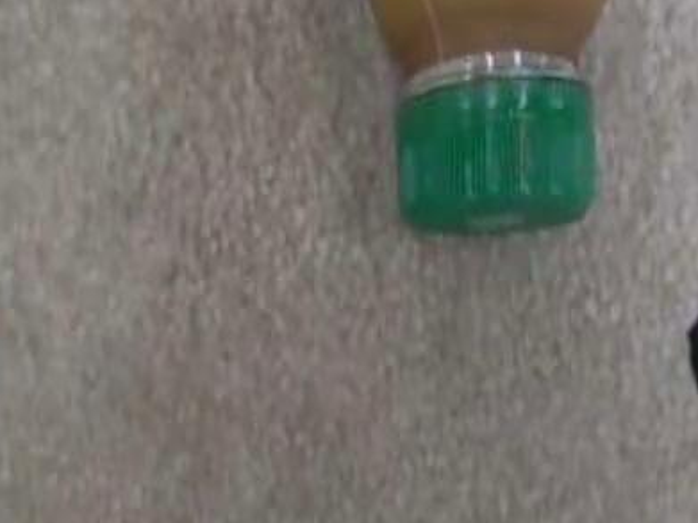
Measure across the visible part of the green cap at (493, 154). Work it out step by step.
True size ≈ 3.8 cm
Edge pixels: (398, 158), (594, 151)
Size in pixels = √((594 - 398)² + (158 - 151)²) = 196 px
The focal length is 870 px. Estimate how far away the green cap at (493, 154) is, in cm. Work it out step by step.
Distance = focal length × true size / size in pixels = 870 × 3.8 / 196 = 16.9 cm
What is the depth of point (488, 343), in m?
0.208
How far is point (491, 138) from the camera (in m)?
0.169
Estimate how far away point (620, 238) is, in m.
0.207
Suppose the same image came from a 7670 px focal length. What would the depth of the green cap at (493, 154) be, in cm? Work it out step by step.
Distance = focal length × true size / size in pixels = 7670 × 3.8 / 196 = 148.7 cm
